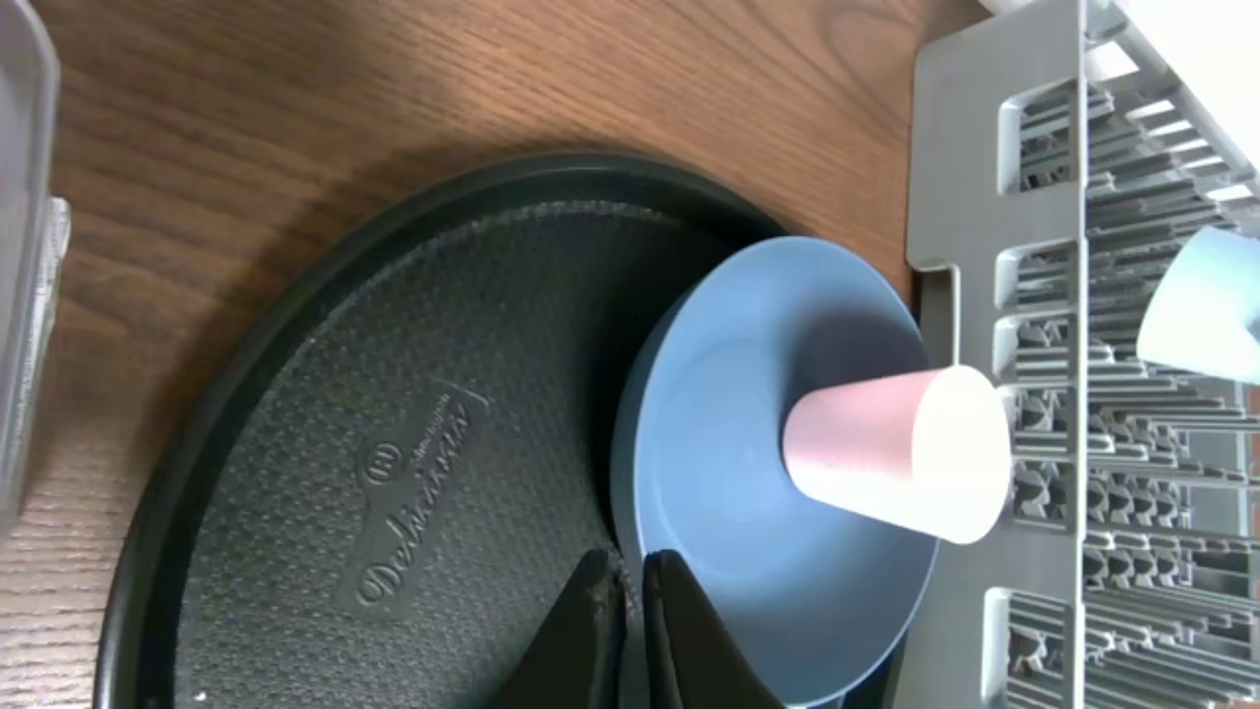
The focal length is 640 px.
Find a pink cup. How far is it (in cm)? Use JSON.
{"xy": [894, 440], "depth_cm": 26.2}
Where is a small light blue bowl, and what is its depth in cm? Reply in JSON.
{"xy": [790, 325], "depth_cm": 33.0}
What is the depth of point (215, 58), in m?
0.20
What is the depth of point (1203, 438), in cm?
63.4
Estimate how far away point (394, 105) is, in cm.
23.7
